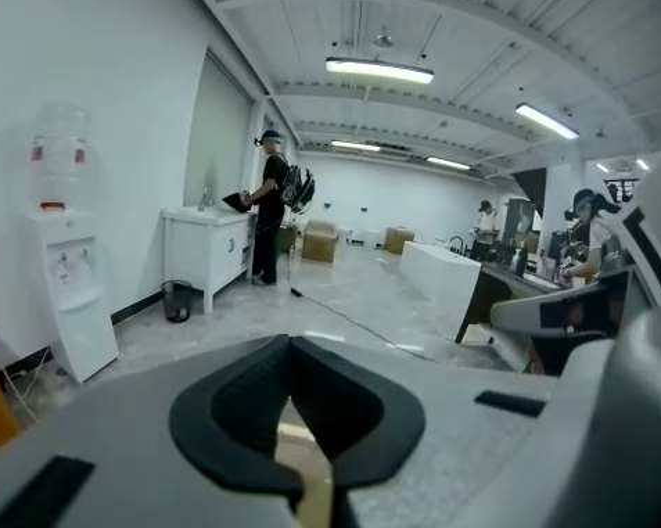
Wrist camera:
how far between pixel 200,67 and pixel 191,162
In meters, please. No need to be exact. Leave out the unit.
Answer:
0.9
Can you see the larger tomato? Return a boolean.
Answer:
false
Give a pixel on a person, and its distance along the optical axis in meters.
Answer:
272,211, 2.1 metres
